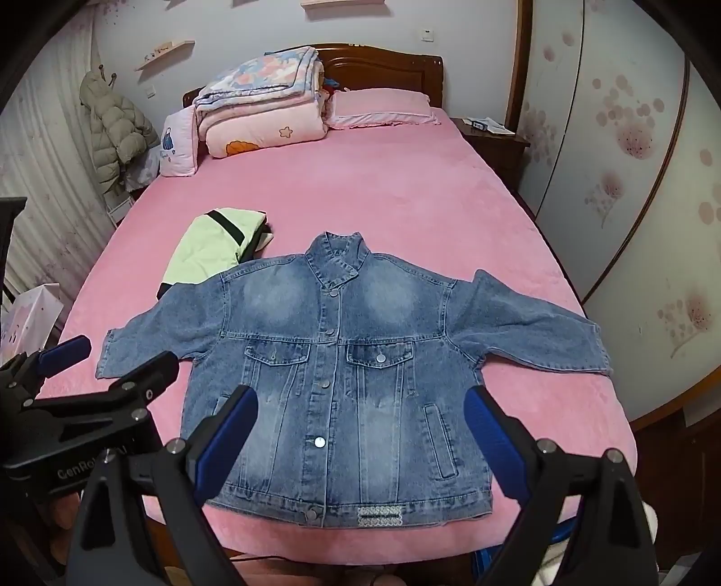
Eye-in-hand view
Seen from the camera, the surface at [523, 293] lies at a depth of 56.1 centimeters.
The surface at [295, 507] sits 32.5 centimeters from the camera.
Of the surface at [412, 146] and the surface at [383, 103], the camera is farther from the surface at [383, 103].
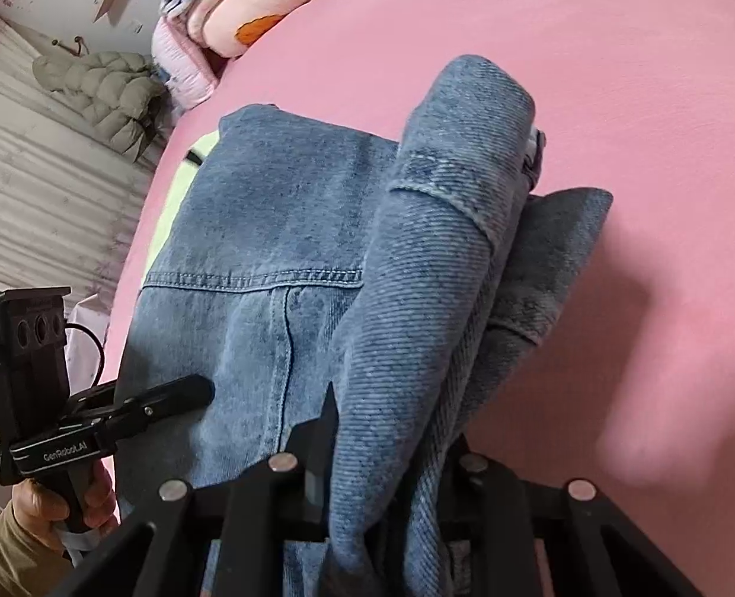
Seen from the camera, the surface at [603, 315] lies at a depth of 15.4 centimeters.
The surface at [680, 287] sits 12.6 centimeters from the camera.
Of the surface at [77, 230] and the surface at [221, 505], the camera is farther from the surface at [77, 230].
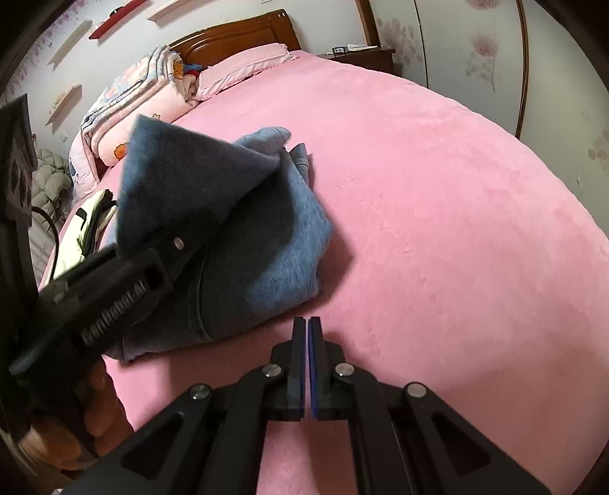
Seen from the camera, the surface at [144, 110] lies at a depth of 77.1 centimeters.
The surface at [440, 336] sits 11.2 centimeters from the camera.
Of the surface at [339, 160] and the surface at [348, 219], the camera is farther from the surface at [339, 160].
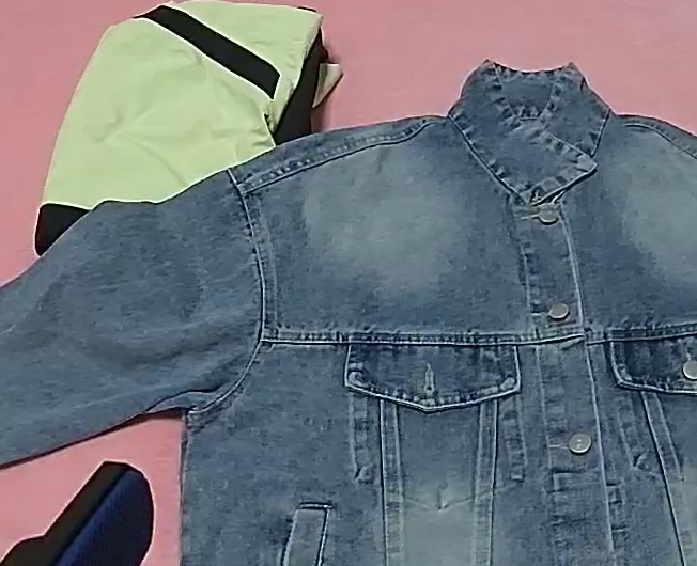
Seen from the camera, the surface at [682, 100] lies at a depth of 60.1 centimeters.
The surface at [257, 100] sits 60.5 centimeters from the camera.
Of the surface at [289, 466] and the surface at [449, 79], the camera is farther from the surface at [449, 79].
